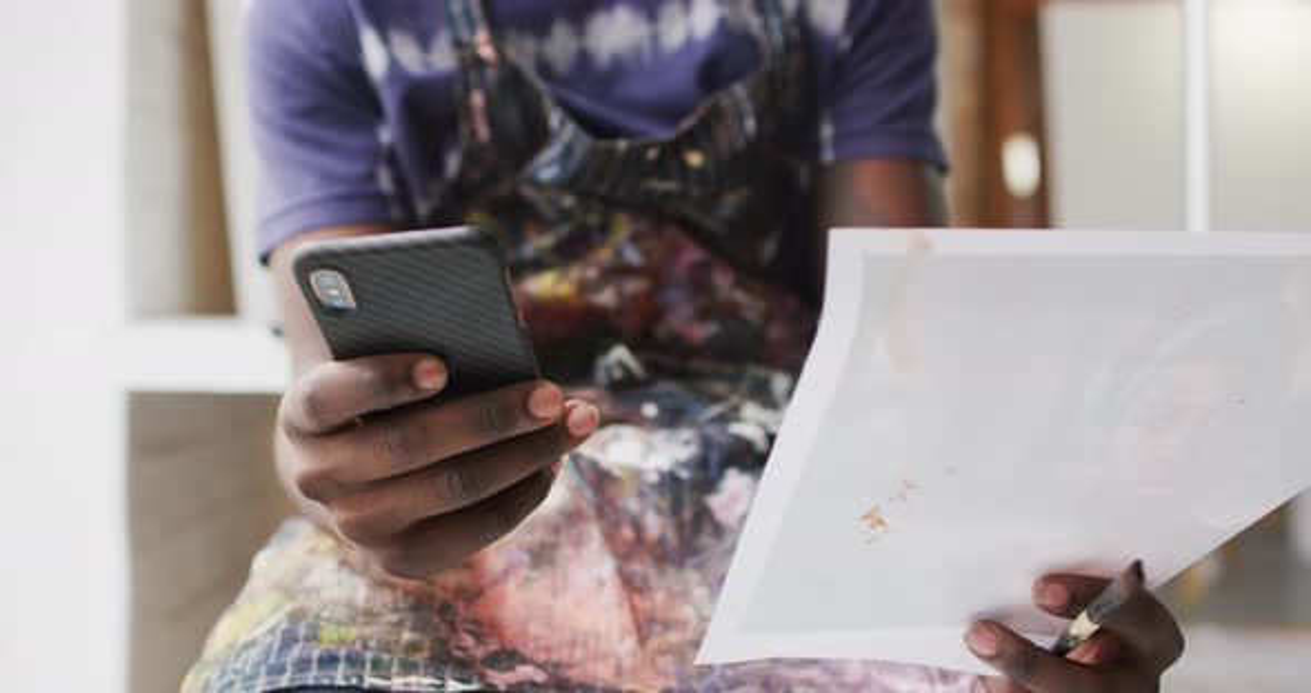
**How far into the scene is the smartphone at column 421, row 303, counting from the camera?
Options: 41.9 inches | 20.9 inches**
20.9 inches

